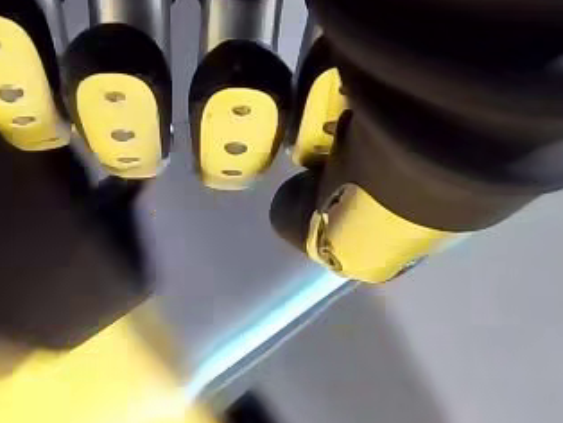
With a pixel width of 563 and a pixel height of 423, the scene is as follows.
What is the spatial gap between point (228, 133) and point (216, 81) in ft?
0.040

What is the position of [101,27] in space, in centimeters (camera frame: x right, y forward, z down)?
(-3.4, 9.9, -3.4)

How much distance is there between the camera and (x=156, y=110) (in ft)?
0.335

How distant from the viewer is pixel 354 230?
101mm

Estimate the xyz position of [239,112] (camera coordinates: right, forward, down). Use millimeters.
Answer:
(-8, 100, -18)

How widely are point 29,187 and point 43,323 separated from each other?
0.151 feet

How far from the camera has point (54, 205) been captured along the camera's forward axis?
0.154 metres

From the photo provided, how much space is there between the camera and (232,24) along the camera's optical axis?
10.5 cm

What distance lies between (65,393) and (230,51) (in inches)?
5.33

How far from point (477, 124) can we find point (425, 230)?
0.092ft

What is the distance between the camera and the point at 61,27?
9.7cm

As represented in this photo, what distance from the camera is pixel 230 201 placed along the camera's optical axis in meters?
0.810

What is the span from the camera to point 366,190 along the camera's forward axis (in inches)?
3.56

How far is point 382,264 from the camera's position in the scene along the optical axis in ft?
0.353

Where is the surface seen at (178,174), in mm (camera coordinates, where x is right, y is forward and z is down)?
(-149, 770, -53)

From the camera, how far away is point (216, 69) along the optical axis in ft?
0.321

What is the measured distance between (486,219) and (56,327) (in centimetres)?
14.0
